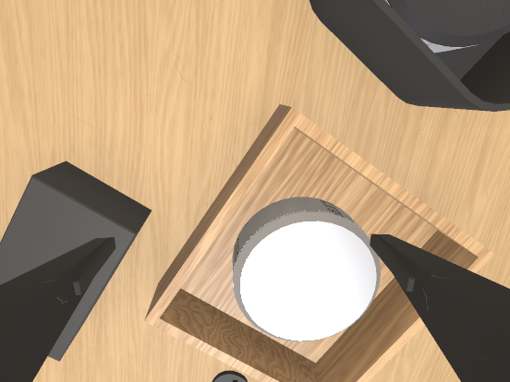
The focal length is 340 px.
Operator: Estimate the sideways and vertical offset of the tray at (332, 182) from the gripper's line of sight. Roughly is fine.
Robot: 0.06 m to the right, then 0.01 m up
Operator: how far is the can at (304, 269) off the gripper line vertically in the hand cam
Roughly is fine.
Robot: 0.03 m down
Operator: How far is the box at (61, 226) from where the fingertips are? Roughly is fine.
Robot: roughly 0.10 m
